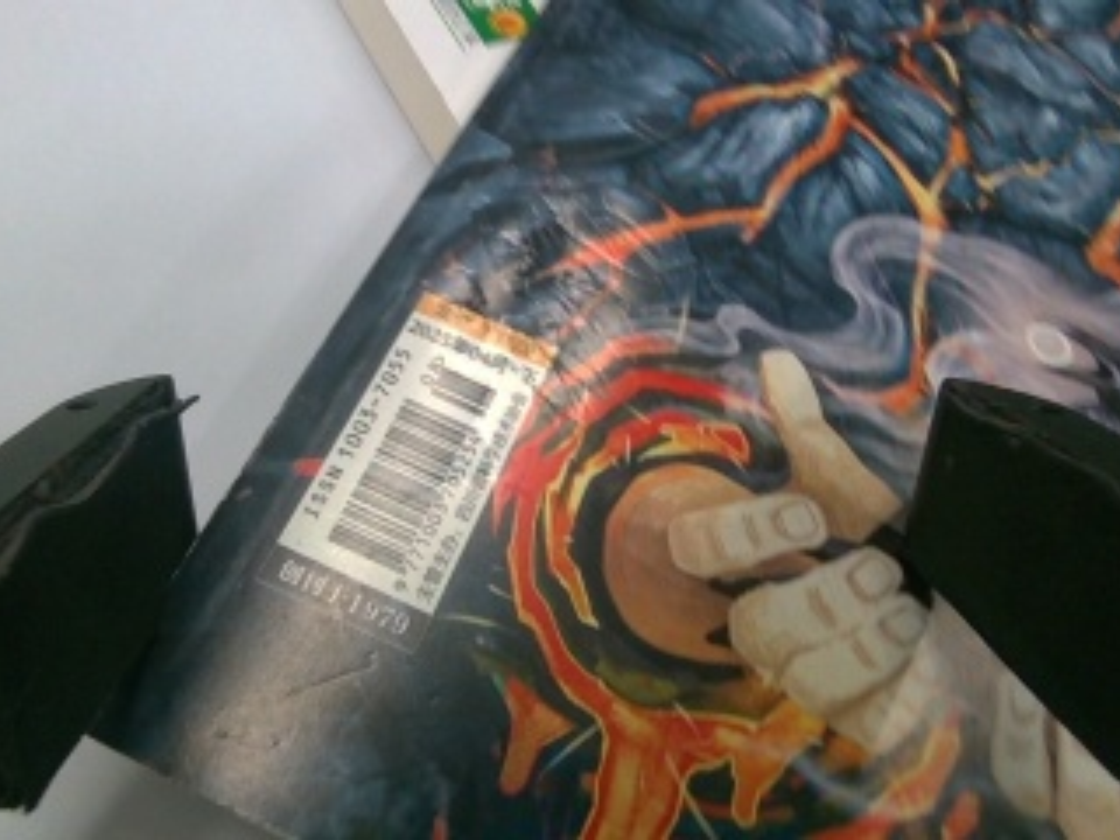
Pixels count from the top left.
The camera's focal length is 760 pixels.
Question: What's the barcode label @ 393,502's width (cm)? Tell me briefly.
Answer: 2 cm

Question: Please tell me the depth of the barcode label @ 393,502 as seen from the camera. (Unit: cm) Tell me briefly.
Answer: 9 cm from the camera.

